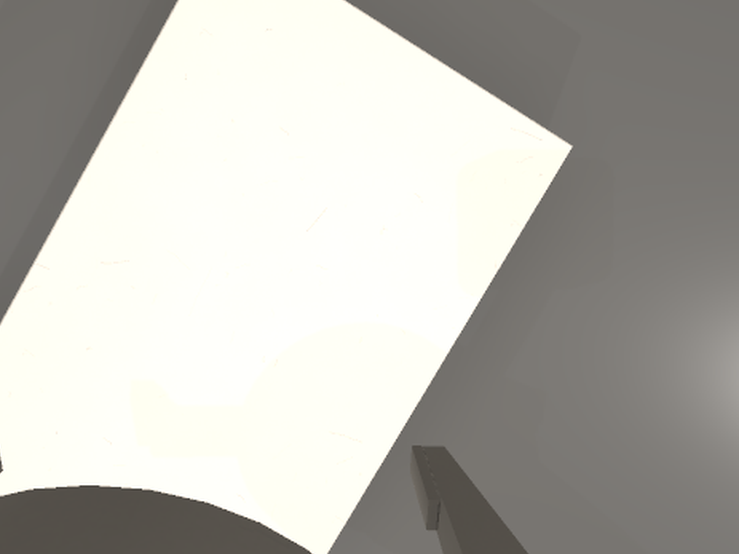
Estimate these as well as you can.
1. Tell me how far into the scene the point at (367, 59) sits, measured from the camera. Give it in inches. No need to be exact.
~7 inches
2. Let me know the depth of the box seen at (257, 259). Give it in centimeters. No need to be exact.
~18 centimeters
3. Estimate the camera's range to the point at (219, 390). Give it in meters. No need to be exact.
~0.18 meters
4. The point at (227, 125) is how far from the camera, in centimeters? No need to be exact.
~18 centimeters
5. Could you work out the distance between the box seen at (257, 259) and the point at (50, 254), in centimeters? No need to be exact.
~7 centimeters
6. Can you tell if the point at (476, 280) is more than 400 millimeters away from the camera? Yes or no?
no
